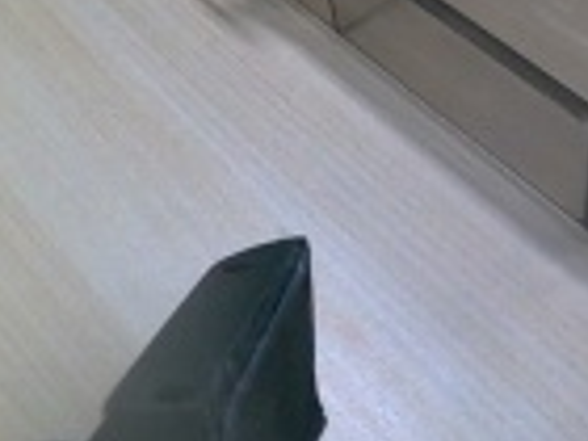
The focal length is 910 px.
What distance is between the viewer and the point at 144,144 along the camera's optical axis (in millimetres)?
182

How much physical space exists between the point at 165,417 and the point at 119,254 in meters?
0.099

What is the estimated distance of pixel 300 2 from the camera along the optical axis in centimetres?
20.0

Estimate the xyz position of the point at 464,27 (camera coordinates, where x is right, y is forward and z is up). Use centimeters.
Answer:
(2.8, 14.8, 3.2)

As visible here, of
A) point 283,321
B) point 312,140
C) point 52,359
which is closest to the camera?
point 283,321

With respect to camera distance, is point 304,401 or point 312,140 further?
point 312,140

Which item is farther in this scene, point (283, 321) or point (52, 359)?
point (52, 359)

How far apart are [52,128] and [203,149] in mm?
31

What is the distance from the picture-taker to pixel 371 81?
0.184 m

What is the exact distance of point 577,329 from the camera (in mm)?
141

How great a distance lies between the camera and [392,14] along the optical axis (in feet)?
0.543

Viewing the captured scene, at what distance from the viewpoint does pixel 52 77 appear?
0.198 meters

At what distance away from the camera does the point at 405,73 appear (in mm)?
177

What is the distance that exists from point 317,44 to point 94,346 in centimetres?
7.8

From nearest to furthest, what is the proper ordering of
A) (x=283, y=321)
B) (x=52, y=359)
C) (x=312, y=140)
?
(x=283, y=321) → (x=52, y=359) → (x=312, y=140)

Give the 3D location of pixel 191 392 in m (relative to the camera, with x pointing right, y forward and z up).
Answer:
(-0.007, 0.071, -0.013)

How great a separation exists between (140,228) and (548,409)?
7.8 centimetres

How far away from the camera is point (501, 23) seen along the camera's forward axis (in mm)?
188

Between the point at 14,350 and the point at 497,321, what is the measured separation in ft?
0.256

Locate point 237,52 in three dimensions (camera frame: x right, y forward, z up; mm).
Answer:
(-11, 195, 34)

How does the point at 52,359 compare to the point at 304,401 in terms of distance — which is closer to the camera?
the point at 304,401

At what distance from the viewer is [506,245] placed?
154 millimetres
